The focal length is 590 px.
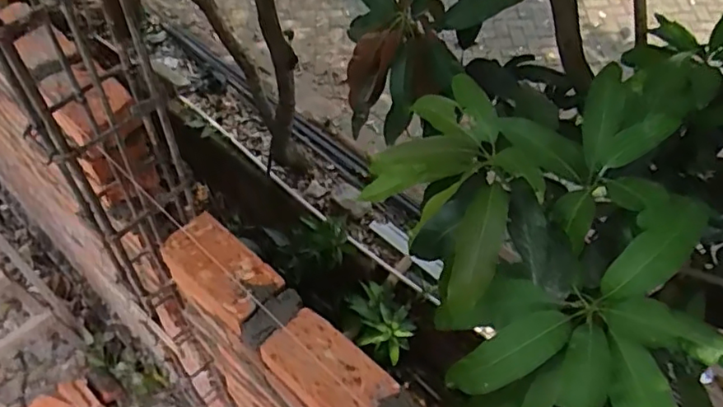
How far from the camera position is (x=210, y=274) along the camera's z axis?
30.10 inches

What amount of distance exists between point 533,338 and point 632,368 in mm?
118

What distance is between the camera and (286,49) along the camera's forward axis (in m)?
2.415

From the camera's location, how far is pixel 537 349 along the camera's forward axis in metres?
0.748

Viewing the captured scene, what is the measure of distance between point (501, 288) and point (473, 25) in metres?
0.578

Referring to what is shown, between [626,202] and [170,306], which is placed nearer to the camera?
[626,202]

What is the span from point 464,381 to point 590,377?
0.506 ft

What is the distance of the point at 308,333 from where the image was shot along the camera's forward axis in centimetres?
71.5

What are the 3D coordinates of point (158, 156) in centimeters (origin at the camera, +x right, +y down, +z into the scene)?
(-27.0, -6.2, 79.0)

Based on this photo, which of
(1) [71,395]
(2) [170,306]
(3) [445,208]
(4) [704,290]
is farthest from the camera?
(1) [71,395]

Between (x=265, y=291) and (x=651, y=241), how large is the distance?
47.1 centimetres

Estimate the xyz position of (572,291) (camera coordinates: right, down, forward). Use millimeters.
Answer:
(270, 112, 758)

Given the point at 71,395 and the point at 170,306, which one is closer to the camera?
the point at 170,306

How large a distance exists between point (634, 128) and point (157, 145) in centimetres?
62.8

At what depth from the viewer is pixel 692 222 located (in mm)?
702

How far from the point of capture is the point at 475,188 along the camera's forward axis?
31.42 inches

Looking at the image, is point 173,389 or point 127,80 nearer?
point 127,80

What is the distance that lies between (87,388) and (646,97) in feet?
7.664

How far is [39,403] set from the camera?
2.333 m

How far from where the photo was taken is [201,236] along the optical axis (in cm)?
79.3

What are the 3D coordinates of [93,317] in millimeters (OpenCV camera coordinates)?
(-1201, 511, 2661)

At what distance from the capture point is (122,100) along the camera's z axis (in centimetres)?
74.0

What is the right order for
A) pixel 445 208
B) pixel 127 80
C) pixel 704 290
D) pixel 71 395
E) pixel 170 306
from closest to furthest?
1. pixel 127 80
2. pixel 445 208
3. pixel 170 306
4. pixel 704 290
5. pixel 71 395
